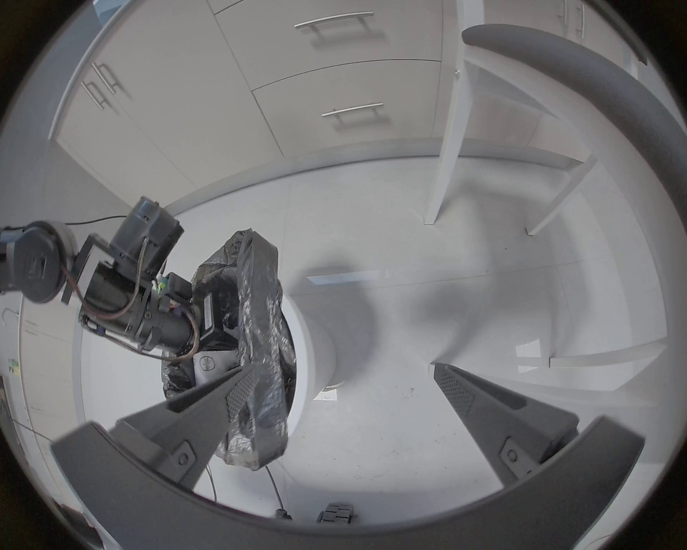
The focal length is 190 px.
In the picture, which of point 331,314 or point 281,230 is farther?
point 281,230

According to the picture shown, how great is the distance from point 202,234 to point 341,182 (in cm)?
57.0

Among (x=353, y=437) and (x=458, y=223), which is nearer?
(x=353, y=437)

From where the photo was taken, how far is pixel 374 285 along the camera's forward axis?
43.2 cm

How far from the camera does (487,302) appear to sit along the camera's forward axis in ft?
1.21

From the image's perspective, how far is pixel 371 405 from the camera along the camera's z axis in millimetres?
338

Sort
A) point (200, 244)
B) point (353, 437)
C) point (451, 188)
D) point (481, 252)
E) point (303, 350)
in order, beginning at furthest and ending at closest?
point (200, 244) → point (451, 188) → point (481, 252) → point (353, 437) → point (303, 350)

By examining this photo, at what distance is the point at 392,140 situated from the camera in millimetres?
477

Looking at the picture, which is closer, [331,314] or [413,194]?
[331,314]

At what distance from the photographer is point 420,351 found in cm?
36.2

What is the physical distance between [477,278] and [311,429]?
522mm

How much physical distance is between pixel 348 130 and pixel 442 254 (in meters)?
0.42

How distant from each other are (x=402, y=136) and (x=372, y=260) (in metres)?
0.38

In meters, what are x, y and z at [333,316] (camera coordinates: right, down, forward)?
(-0.024, 0.094, 0.421)

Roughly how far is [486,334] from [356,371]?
0.997ft

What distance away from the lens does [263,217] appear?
574mm

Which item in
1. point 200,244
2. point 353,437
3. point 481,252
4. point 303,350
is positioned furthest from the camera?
point 200,244

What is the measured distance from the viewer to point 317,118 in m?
0.40

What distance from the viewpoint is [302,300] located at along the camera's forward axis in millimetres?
448

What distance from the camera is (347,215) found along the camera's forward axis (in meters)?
0.52

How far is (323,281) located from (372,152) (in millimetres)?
461

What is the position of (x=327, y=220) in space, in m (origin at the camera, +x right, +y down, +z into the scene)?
(-0.046, -0.157, 0.521)

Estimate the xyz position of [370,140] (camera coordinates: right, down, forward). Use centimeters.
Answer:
(7.8, -39.5, 46.8)
